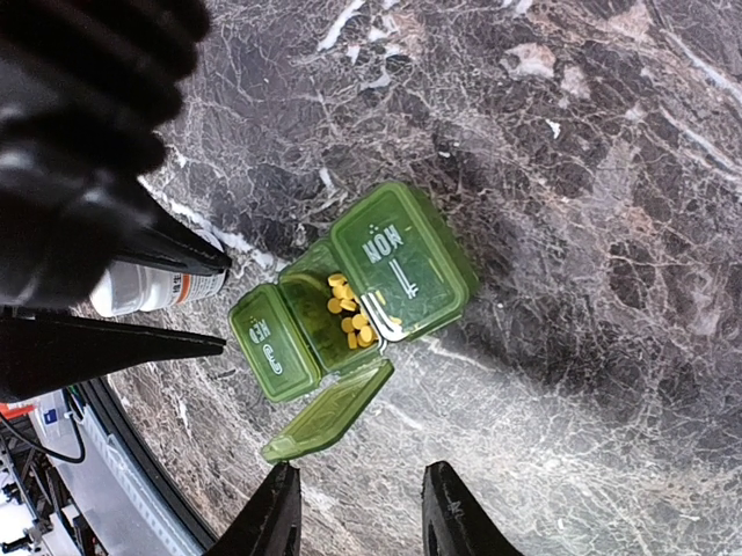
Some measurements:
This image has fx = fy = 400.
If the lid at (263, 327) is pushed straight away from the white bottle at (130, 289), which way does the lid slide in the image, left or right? right
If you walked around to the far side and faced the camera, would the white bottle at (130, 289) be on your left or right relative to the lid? right
